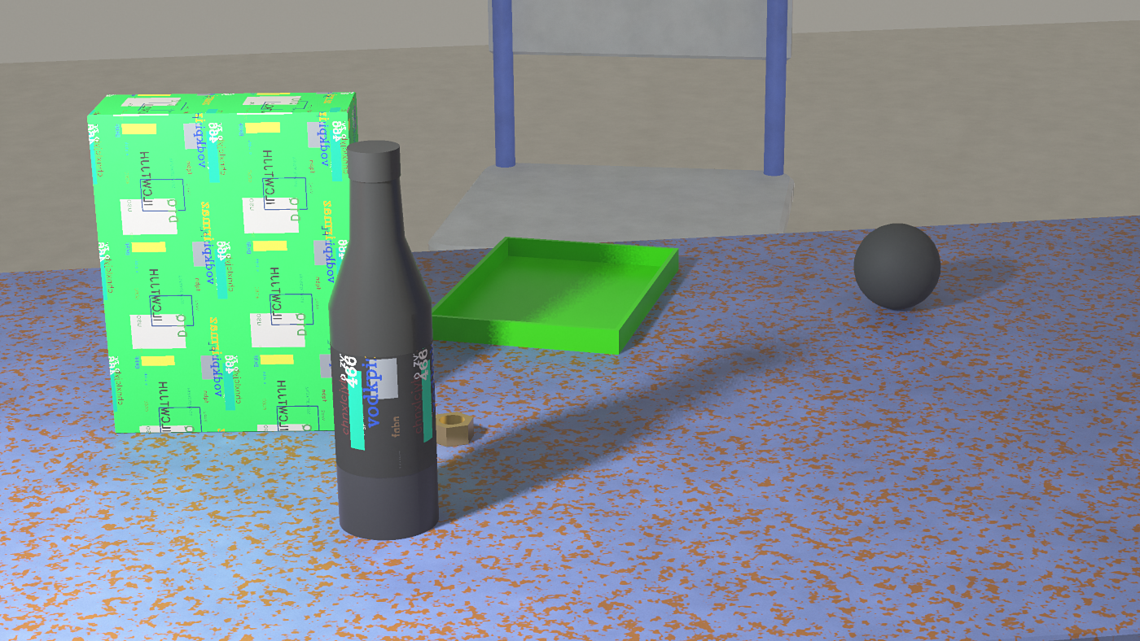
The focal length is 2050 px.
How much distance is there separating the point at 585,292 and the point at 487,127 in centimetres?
346.8

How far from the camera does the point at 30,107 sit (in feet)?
17.450

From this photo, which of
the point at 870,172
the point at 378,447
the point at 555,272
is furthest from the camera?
the point at 870,172

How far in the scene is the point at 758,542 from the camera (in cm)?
120.1

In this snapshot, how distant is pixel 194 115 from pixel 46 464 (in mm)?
245

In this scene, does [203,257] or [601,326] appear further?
[601,326]

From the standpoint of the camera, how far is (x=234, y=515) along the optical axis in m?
1.245

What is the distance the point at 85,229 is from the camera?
4257 millimetres

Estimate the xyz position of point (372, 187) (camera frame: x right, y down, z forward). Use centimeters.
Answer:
(-11.1, -7.5, 115.4)

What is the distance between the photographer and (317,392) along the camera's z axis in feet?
4.466

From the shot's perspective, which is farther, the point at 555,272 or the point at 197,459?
the point at 555,272

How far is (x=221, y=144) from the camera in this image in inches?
51.40

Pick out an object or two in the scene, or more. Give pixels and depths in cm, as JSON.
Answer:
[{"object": "box", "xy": [221, 255], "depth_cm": 133.0}, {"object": "nut", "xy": [453, 429], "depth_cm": 134.0}]

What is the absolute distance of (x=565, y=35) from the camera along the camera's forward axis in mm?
2841

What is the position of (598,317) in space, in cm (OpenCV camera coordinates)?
(2.2, -0.2, 157.6)

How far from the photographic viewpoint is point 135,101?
1335mm

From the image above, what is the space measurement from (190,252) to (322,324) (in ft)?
0.316

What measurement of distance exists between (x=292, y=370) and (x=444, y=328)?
0.662ft
